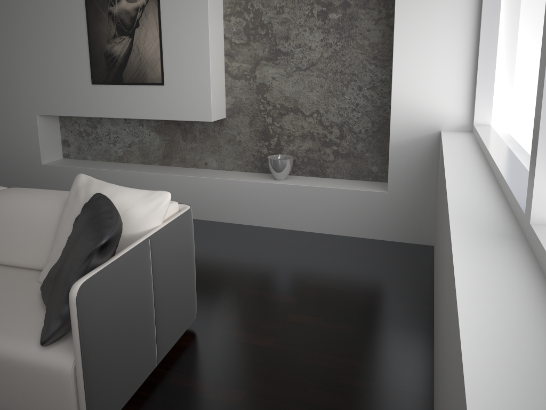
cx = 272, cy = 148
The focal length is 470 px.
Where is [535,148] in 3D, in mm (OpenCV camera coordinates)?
(732, 0, 1308)

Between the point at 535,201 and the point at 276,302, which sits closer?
the point at 535,201

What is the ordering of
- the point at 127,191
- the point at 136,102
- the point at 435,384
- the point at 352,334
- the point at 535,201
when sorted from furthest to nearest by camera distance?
the point at 136,102, the point at 352,334, the point at 127,191, the point at 435,384, the point at 535,201

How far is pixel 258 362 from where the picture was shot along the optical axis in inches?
86.2

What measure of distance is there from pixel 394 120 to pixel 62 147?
11.0 ft

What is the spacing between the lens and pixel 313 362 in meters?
2.19

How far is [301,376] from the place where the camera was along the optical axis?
2.09 metres

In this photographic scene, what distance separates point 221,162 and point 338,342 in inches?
88.9

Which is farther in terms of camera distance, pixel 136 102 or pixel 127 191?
pixel 136 102

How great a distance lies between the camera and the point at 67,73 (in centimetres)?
430

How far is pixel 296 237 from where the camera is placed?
3.70 metres

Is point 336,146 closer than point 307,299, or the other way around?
point 307,299

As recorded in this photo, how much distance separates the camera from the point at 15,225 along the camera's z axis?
236 centimetres

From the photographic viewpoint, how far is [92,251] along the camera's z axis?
5.44 feet

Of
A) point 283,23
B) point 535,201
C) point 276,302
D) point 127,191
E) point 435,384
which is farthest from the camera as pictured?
point 283,23

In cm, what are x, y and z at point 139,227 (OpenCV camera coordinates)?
(-59, 35, 208)

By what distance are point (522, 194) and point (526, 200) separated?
23cm

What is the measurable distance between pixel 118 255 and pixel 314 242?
206 centimetres

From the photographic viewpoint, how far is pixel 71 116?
4373 mm

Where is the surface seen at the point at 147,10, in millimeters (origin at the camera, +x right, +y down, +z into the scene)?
(-1047, -1146, 3914)

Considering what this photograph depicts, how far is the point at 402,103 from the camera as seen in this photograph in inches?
134

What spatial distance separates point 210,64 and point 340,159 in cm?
133

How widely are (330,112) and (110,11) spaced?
6.81 ft
